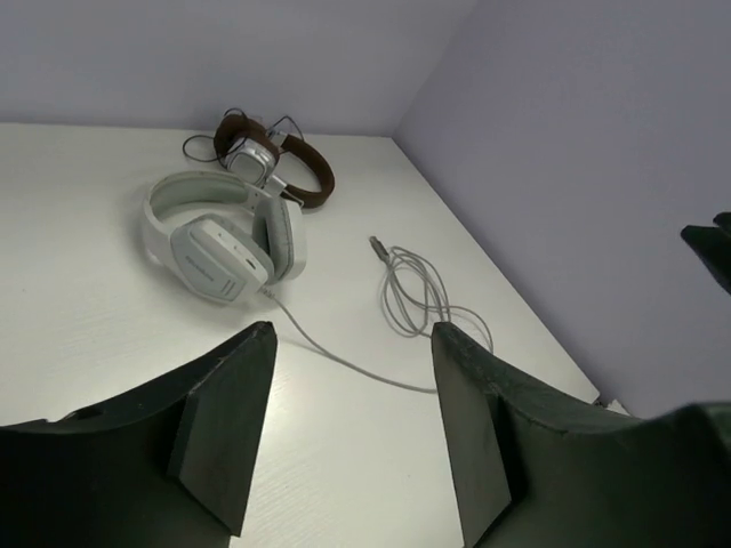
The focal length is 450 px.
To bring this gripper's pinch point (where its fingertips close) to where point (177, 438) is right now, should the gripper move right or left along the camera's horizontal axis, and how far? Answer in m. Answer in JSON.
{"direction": "left", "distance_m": 0.027}

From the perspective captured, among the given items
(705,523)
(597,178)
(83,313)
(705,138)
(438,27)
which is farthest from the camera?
(438,27)

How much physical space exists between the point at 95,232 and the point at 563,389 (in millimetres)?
739

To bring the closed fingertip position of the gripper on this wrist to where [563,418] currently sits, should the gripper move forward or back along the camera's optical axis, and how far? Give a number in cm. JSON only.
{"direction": "back", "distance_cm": 8.1}

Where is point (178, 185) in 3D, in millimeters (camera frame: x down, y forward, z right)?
(-121, 567, -242)

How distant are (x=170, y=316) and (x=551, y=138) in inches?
27.49

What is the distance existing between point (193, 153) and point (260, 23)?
0.21m

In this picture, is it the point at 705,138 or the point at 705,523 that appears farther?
the point at 705,138

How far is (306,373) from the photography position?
0.53 metres

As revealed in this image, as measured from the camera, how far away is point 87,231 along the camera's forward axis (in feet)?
1.64

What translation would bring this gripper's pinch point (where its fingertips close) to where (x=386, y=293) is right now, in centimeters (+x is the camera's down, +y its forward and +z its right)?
(0.5, 53.9, 3.3)

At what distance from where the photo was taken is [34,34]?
0.49 metres

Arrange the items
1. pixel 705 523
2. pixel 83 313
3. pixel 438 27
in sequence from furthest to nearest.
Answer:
pixel 438 27 → pixel 83 313 → pixel 705 523

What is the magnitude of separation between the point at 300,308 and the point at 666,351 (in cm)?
61.9

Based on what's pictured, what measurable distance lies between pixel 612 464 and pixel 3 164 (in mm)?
644

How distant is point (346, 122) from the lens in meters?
0.92

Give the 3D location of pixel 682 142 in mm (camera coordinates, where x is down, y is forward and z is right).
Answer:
(-211, 673, 478)

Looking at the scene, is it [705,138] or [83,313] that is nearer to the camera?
[83,313]

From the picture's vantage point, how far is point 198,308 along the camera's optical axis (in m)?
0.51

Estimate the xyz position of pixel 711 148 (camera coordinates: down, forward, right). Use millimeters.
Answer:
(-194, 651, 504)

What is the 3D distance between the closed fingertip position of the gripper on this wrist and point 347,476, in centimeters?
38.0

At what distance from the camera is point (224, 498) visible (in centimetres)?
9.9

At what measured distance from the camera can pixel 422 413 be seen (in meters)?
0.58

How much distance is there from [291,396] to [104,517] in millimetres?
455

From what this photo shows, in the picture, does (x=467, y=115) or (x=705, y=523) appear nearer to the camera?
(x=705, y=523)

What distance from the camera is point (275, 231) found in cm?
53.3

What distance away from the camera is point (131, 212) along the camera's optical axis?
0.54 m
